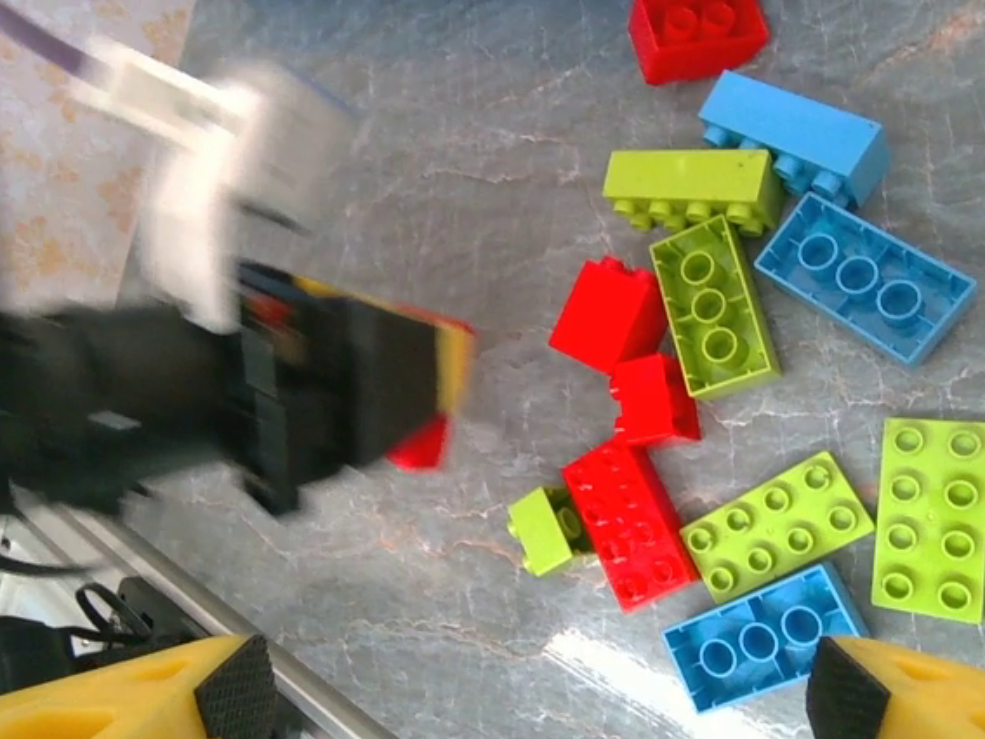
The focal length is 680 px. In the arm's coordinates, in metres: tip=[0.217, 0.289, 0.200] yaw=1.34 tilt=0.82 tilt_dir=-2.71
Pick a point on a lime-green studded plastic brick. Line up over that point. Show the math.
Lime-green studded plastic brick: pixel (937, 461)
Going straight down, the gripper lands at: (808, 581)
Error right in the picture ≈ 0.040 m
Error up in the picture ≈ 0.039 m
Picture right, in the arm's axes = (cos(yaw), sin(yaw)) = (cos(1.34), sin(1.34)) = (0.229, 0.973)
Picture up, in the arm's axes = (-sin(yaw), cos(yaw)) = (-0.973, 0.229)
Move = error right × picture right + error up × picture up = 0.040 × (0.229, 0.973) + 0.039 × (-0.973, 0.229) = (-0.029, 0.048) m
Goal = tip + move = (0.217, 0.289) + (-0.029, 0.048) = (0.188, 0.337) m
Length of the move = √((-0.029)² + 0.048²) = 0.056 m
Lined up already (within 0.02 m)? 0.056 ≥ 0.02, so no
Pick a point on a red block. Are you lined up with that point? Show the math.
Red block: pixel (687, 39)
Going straight down, the gripper lands at: (808, 581)
Error right in the picture ≈ -0.032 m
Error up in the picture ≈ 0.214 m
Picture right, in the arm's axes = (cos(yaw), sin(yaw)) = (cos(1.34), sin(1.34)) = (0.229, 0.973)
Picture up, in the arm's axes = (-sin(yaw), cos(yaw)) = (-0.973, 0.229)
Move = error right × picture right + error up × picture up = -0.032 × (0.229, 0.973) + 0.214 × (-0.973, 0.229) = (-0.216, 0.018) m
Goal = tip + move = (0.217, 0.289) + (-0.216, 0.018) = (0.001, 0.307) m
Length of the move = √((-0.216)² + 0.018²) = 0.217 m
Lined up (within 0.02 m)? 0.217 ≥ 0.02, so no
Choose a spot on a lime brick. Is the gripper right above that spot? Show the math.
Lime brick: pixel (674, 190)
Going straight down, the gripper lands at: (808, 581)
Error right in the picture ≈ -0.036 m
Error up in the picture ≈ 0.145 m
Picture right, in the arm's axes = (cos(yaw), sin(yaw)) = (cos(1.34), sin(1.34)) = (0.229, 0.973)
Picture up, in the arm's axes = (-sin(yaw), cos(yaw)) = (-0.973, 0.229)
Move = error right × picture right + error up × picture up = -0.036 × (0.229, 0.973) + 0.145 × (-0.973, 0.229) = (-0.149, -0.002) m
Goal = tip + move = (0.217, 0.289) + (-0.149, -0.002) = (0.068, 0.287) m
Length of the move = √((-0.149)² + (-0.002)²) = 0.149 m
Lined up (within 0.02 m)? 0.149 ≥ 0.02, so no
